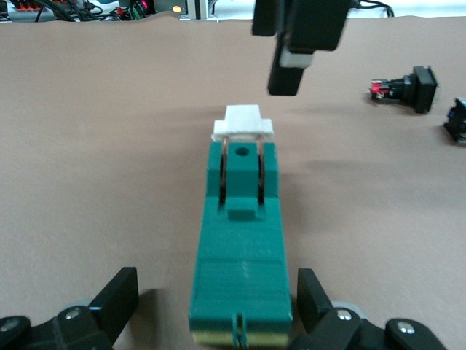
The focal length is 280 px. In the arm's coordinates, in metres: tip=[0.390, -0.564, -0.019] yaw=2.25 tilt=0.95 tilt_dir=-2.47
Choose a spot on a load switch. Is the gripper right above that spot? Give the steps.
Load switch: at (241, 241)
Spot straight below the gripper: (217, 285)
Error right in the image ≈ 0.013 m
Error up in the image ≈ 0.002 m
Image right, in the arm's axes = (cos(yaw), sin(yaw)) = (cos(2.25), sin(2.25)) = (-0.628, 0.778)
Image up, in the arm's axes = (-sin(yaw), cos(yaw)) = (-0.778, -0.628)
Move = error right × image right + error up × image up = 0.013 × (-0.628, 0.778) + 0.002 × (-0.778, -0.628) = (-0.010, 0.009) m
Goal = tip + move = (0.390, -0.564) + (-0.010, 0.009) = (0.380, -0.555) m
Length of the move = √((-0.010)² + 0.009²) = 0.013 m
Lined up (within 0.02 m)? 0.013 < 0.02, so yes
